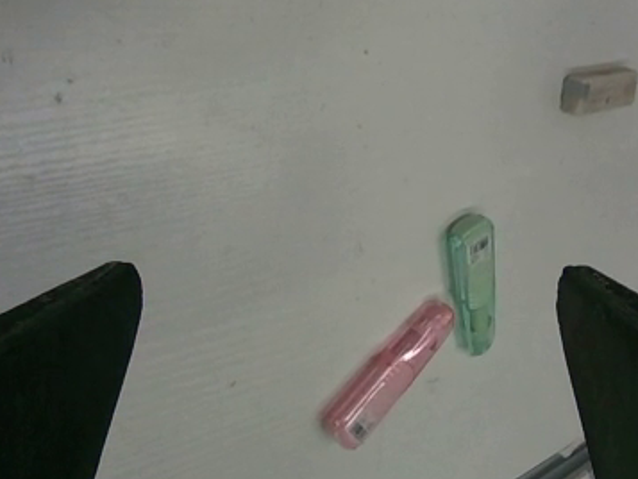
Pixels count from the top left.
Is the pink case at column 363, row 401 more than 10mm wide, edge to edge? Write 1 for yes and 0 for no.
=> 1
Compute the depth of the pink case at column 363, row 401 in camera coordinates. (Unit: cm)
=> Approx. 33.0cm
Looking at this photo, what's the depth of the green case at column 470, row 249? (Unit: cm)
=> Approx. 34.3cm
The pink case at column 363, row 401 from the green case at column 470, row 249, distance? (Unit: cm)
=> Approx. 8.9cm
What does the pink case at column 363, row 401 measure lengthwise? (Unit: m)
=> Approx. 0.083m
